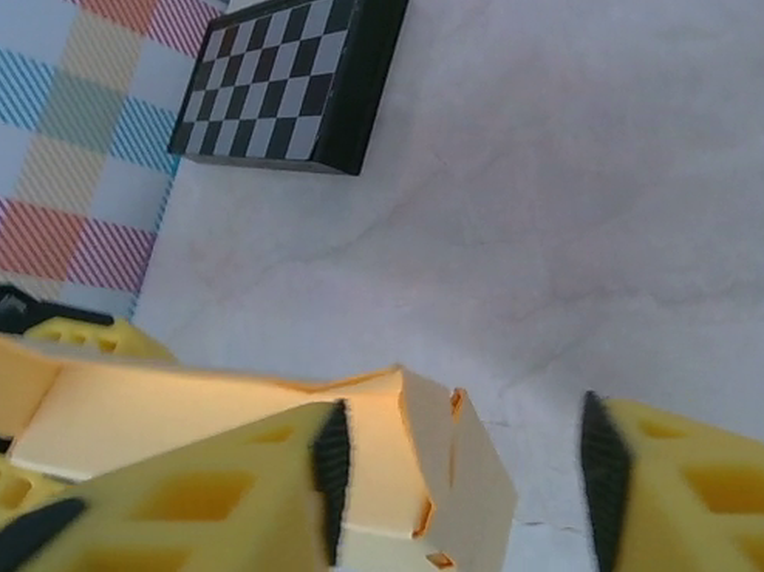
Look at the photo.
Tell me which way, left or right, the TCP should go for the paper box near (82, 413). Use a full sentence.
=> In the photo, the paper box near (82, 413) is found to the left of the gripper.
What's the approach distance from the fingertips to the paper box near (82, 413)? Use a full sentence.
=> To be level with the paper box near (82, 413), the gripper must still advance 77 mm.
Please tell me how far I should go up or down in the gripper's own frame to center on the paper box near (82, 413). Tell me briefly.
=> Shift 76 mm down.
